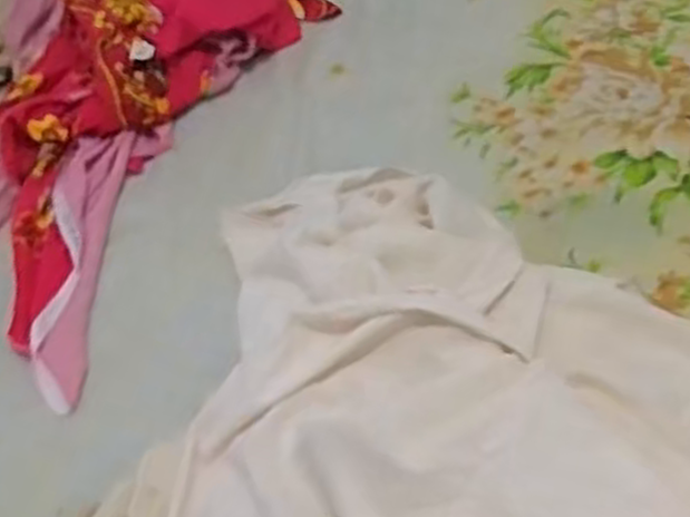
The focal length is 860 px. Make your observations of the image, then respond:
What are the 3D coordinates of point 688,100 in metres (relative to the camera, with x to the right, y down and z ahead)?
(0.417, -0.192, 1.008)

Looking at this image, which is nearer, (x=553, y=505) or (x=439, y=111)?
(x=553, y=505)

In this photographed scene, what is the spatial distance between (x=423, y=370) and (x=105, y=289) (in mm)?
406

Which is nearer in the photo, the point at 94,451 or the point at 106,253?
the point at 94,451

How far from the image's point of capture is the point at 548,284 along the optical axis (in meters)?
0.685

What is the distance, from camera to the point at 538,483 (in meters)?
0.504

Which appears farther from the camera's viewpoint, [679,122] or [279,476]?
[679,122]

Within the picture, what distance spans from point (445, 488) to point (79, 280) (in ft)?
1.610

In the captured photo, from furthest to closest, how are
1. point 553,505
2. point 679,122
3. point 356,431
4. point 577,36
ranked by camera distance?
point 577,36 → point 679,122 → point 356,431 → point 553,505

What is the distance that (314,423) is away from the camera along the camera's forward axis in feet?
1.910

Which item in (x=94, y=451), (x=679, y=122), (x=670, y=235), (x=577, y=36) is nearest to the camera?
(x=94, y=451)

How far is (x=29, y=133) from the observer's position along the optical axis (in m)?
0.990

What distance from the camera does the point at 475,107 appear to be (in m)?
1.028

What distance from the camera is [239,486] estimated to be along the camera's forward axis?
0.589 metres

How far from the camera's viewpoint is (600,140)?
3.140 ft

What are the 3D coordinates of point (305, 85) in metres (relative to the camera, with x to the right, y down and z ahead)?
(-0.049, -0.223, 1.114)

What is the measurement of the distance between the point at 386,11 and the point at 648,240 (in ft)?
1.776

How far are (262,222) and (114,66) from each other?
0.297 meters

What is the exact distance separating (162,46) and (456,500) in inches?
28.90

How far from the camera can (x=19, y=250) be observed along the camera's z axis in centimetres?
89.1

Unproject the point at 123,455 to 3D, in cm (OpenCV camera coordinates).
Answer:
(-18.4, 16.4, 75.5)

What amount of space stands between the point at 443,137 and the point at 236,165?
23.8 cm

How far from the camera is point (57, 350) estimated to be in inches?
31.85
